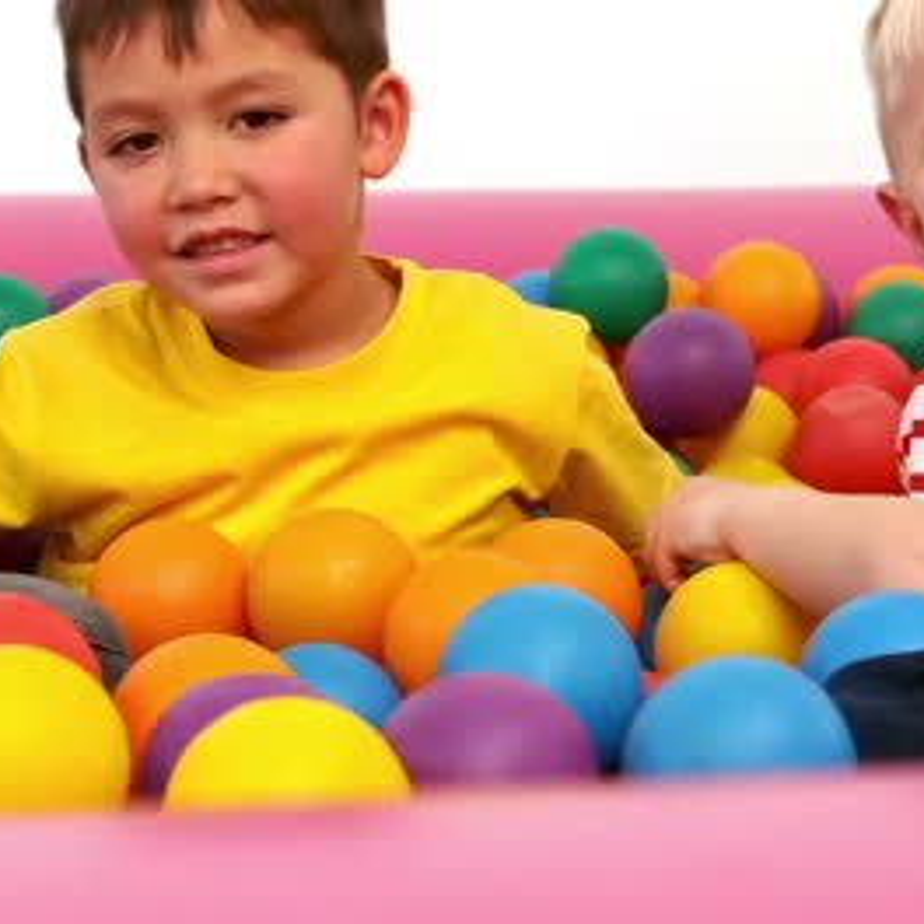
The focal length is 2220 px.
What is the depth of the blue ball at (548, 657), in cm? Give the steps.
Endpoints: (465, 614), (637, 711)
Actual span ≈ 8.4 cm
Apparent span = √((637 - 465)² + (711 - 614)²) = 197 px
Depth = focal length × actual span / apparent span = 2220 × 8.4 / 197 = 94.7 cm
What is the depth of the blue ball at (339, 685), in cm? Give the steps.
Endpoints: (287, 647), (395, 709)
Actual span ≈ 5.8 cm
Apparent span = √((395 - 287)² + (709 - 647)²) = 125 px
Depth = focal length × actual span / apparent span = 2220 × 5.8 / 125 = 103.0 cm
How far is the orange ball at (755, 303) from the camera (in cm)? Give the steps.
Endpoints: (700, 298), (821, 298)
Actual span ≈ 9.5 cm
Apparent span = 821 - 700 = 121 px
Depth = focal length × actual span / apparent span = 2220 × 9.5 / 121 = 174.3 cm
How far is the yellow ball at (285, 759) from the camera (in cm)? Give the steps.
Endpoints: (165, 784), (407, 776)
Actual span ≈ 7.8 cm
Apparent span = √((407 - 165)² + (784 - 776)²) = 242 px
Depth = focal length × actual span / apparent span = 2220 × 7.8 / 242 = 71.6 cm
